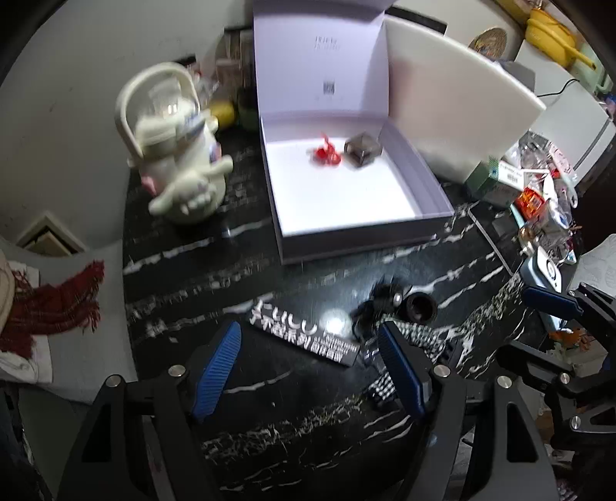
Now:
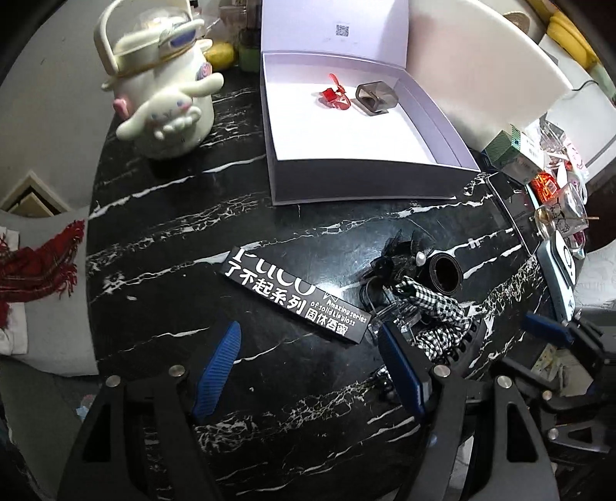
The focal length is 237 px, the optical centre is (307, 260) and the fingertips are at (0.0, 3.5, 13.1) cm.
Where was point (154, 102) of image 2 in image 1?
[178, 185]
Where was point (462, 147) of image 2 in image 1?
[439, 194]
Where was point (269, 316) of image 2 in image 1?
[282, 350]
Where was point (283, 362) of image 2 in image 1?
[296, 383]
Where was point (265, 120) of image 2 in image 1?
[269, 189]
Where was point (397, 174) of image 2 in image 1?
[381, 229]
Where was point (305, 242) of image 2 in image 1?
[308, 292]
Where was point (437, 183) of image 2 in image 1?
[417, 230]
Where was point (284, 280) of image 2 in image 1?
[293, 323]
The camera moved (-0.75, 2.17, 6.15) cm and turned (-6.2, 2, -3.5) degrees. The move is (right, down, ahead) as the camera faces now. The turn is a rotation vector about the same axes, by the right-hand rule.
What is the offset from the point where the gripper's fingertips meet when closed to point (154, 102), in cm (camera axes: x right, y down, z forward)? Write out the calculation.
In image 1: (178, 185)
Lens distortion: too large to triangulate
Depth ~ 12.7 cm
Right of the camera ~ -12.2 cm
Down from the camera ~ -12.6 cm
From the fingertips = (right, down, depth) - fingertips = (-12.2, -12.6, 12.7) - (0.0, 3.5, 13.1) = (-12.2, -16.1, -0.4) cm
Between the fingers? no
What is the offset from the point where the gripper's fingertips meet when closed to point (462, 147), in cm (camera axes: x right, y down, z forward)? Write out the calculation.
In image 1: (439, 194)
Lens distortion: too large to triangulate
Depth ~ 21.4 cm
Right of the camera ~ 18.5 cm
Down from the camera ~ -13.5 cm
From the fingertips = (right, down, depth) - fingertips = (18.5, -13.5, 21.4) - (0.0, 3.5, 13.1) = (18.5, -17.0, 8.3) cm
Between the fingers? no
